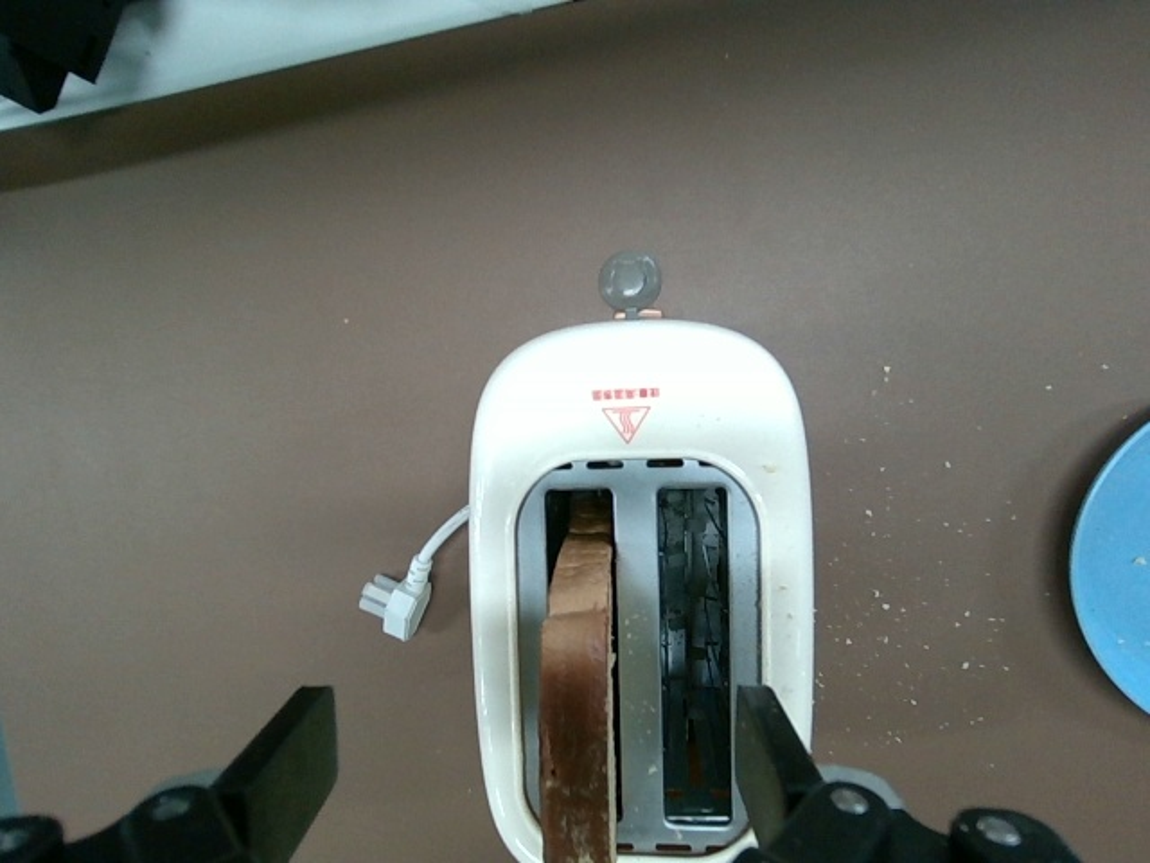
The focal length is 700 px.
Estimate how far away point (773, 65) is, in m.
0.392
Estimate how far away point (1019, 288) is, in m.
0.386
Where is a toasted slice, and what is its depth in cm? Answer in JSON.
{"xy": [579, 680], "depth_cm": 18.8}
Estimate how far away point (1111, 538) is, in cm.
38.0
